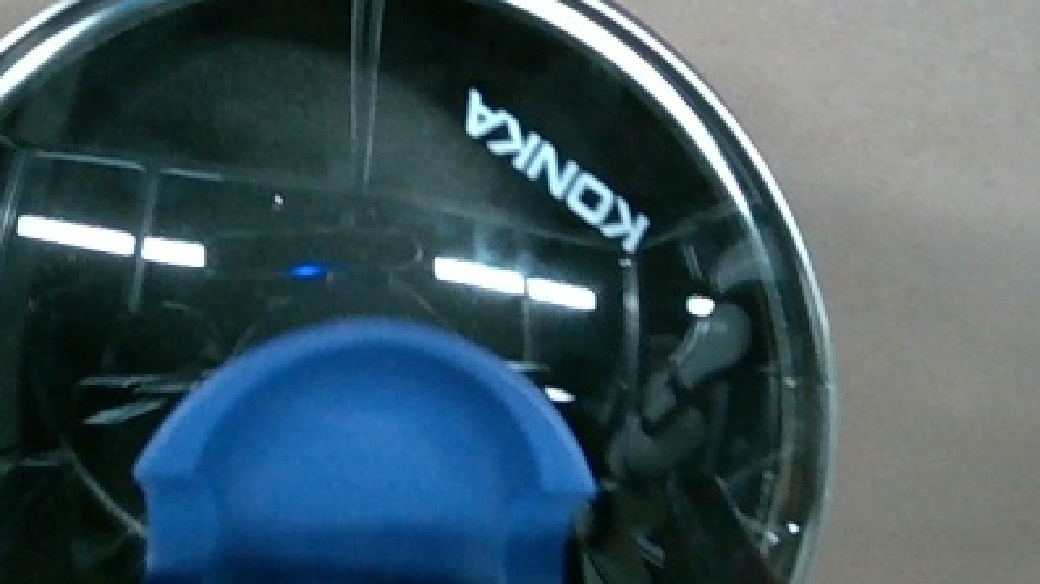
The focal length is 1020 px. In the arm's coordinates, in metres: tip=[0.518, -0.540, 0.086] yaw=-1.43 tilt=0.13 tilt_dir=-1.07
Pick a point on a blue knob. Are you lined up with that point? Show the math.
Blue knob: at (362, 491)
Where the gripper would land: (368, 531)
Gap right in the picture ≈ -0.002 m
Gap up in the picture ≈ 0.020 m
Picture right, in the arm's axes = (cos(yaw), sin(yaw)) = (cos(-1.43), sin(-1.43)) = (0.140, -0.990)
Picture up, in the arm's axes = (-sin(yaw), cos(yaw)) = (0.990, 0.140)
Move = gap right · picture right + gap up · picture up = -0.002 · (0.140, -0.990) + 0.020 · (0.990, 0.140) = (0.020, 0.005) m
Target = tip + move = (0.518, -0.540) + (0.020, 0.005) = (0.538, -0.535) m
Distance to move = √(0.020² + 0.005²) = 0.021 m
Lined up (within 0.02 m)? 0.021 ≥ 0.02, so no
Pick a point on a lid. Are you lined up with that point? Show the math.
Lid: at (271, 134)
Where the gripper would land: (368, 531)
Gap right in the picture ≈ -0.015 m
Gap up in the picture ≈ 0.064 m
Picture right, in the arm's axes = (cos(yaw), sin(yaw)) = (cos(-1.43), sin(-1.43)) = (0.140, -0.990)
Picture up, in the arm's axes = (-sin(yaw), cos(yaw)) = (0.990, 0.140)
Move = gap right · picture right + gap up · picture up = -0.015 · (0.140, -0.990) + 0.064 · (0.990, 0.140) = (0.061, 0.024) m
Target = tip + move = (0.518, -0.540) + (0.061, 0.024) = (0.579, -0.516) m
Distance to move = √(0.061² + 0.024²) = 0.066 m
Lined up (within 0.02 m)? 0.066 ≥ 0.02, so no
